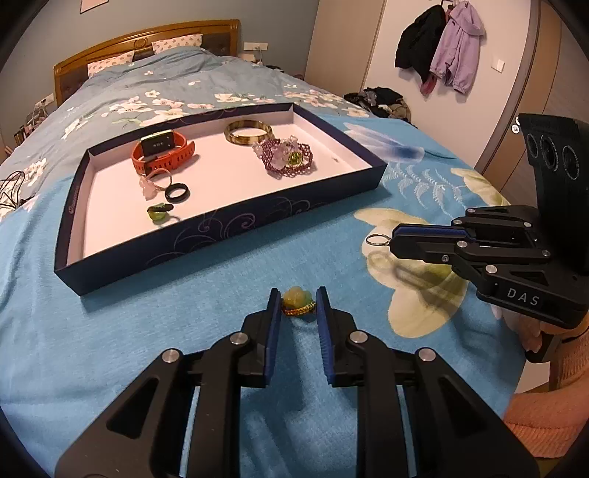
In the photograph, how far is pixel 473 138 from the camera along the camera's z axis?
40.63 inches

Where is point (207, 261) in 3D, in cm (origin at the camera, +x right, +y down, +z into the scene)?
(-6.1, 1.6, 14.4)

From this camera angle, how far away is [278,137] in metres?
0.275

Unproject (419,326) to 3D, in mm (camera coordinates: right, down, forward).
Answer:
(86, 63, 134)

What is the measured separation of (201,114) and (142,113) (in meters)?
0.335

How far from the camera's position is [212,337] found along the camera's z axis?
11.2 cm

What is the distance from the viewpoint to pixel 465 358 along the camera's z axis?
117 mm

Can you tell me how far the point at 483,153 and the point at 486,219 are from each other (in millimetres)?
1473

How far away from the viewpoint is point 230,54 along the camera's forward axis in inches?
59.65

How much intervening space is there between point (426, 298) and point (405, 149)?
0.267m

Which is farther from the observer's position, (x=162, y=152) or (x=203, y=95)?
(x=203, y=95)

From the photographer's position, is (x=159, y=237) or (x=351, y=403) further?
(x=159, y=237)

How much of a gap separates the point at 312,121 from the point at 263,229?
0.194m

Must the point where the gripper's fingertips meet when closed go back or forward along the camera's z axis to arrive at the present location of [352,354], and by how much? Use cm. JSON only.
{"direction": "back", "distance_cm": 5.7}

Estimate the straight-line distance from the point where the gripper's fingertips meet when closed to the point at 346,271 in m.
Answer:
0.045

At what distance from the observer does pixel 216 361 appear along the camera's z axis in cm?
6.5

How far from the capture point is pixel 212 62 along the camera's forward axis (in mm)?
1201

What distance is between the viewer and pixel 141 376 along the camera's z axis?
0.051 m

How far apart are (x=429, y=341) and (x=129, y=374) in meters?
0.192

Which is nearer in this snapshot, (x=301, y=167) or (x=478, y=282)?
(x=478, y=282)

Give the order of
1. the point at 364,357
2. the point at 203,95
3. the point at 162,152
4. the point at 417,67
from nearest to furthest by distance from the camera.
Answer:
the point at 364,357
the point at 162,152
the point at 203,95
the point at 417,67

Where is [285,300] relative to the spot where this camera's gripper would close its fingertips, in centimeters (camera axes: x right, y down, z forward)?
(-0.6, 0.1, -0.6)

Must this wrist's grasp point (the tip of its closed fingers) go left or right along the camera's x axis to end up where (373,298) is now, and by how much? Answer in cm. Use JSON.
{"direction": "right", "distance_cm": 5.2}

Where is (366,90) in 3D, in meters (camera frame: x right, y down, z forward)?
(0.522, -1.108, 1.397)

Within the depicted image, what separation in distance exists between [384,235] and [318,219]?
0.059m

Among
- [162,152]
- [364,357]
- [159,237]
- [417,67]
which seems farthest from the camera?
[417,67]

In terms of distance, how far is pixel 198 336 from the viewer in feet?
0.361
